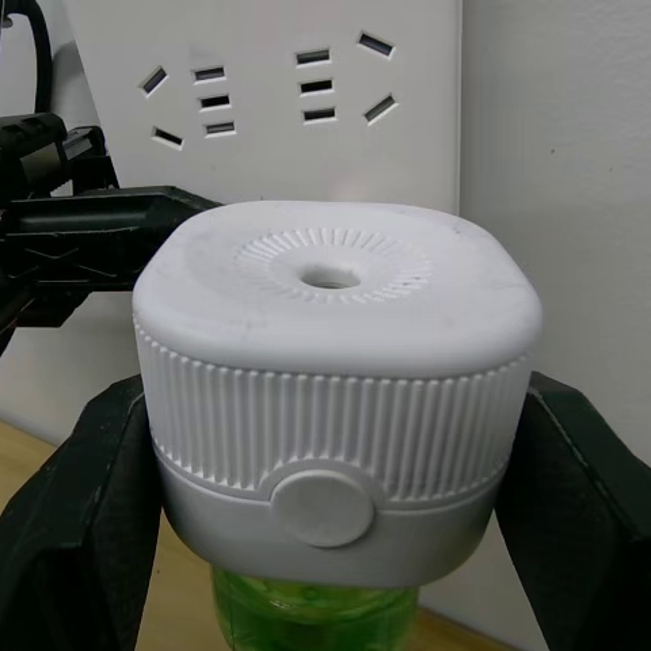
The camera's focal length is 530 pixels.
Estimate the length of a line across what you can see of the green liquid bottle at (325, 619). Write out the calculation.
True size ≈ 3.7 cm
Opposite edges: (214, 607), (410, 629)
Apparent size = √((410 - 214)² + (629 - 607)²) = 197 px
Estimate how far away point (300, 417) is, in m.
0.062
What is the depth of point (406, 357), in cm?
6.0
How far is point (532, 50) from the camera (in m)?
0.155
